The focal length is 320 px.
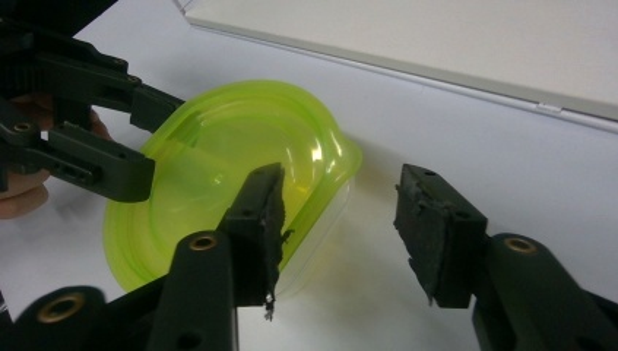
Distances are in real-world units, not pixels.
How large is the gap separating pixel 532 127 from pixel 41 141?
231mm

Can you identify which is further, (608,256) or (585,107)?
(585,107)

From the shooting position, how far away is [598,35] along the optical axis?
6.36 inches

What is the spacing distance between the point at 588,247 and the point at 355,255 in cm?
9.6

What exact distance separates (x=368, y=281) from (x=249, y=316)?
0.204 feet

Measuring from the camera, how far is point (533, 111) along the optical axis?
165mm

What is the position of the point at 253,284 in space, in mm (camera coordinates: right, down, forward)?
(-14, 27, 79)

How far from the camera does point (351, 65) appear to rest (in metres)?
0.226

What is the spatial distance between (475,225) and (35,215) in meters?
0.319

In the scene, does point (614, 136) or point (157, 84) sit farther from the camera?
point (157, 84)

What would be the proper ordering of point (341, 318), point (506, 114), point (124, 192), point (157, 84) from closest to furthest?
point (124, 192)
point (341, 318)
point (506, 114)
point (157, 84)

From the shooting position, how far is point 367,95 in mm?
210

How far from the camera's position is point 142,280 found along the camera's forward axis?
10.6 cm

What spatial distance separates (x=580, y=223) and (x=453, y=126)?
73 millimetres

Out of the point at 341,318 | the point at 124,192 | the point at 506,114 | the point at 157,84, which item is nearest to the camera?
the point at 124,192

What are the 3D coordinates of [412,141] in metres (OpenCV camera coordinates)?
(0.059, -0.020, 0.181)

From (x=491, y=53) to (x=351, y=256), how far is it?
0.453 ft

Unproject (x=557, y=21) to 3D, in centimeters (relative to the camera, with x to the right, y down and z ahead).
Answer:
(13.8, -8.6, 17.5)

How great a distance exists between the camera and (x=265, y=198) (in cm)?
8.5

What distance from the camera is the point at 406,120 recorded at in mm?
189

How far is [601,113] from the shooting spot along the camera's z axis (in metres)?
0.146

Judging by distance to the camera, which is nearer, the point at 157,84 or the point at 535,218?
the point at 535,218

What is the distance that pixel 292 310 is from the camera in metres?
0.152
